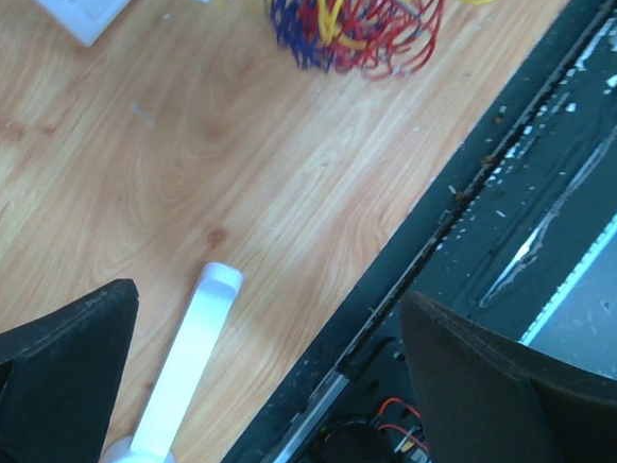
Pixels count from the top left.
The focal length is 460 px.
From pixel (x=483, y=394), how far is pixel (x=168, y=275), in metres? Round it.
roughly 0.29 m
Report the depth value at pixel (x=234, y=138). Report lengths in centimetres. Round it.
roughly 34 cm
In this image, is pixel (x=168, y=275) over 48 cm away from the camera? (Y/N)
N
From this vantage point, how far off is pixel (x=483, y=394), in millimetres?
roughly 92 mm
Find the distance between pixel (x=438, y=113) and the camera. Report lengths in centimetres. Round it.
roughly 37 cm
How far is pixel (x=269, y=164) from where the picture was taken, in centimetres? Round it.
roughly 35 cm
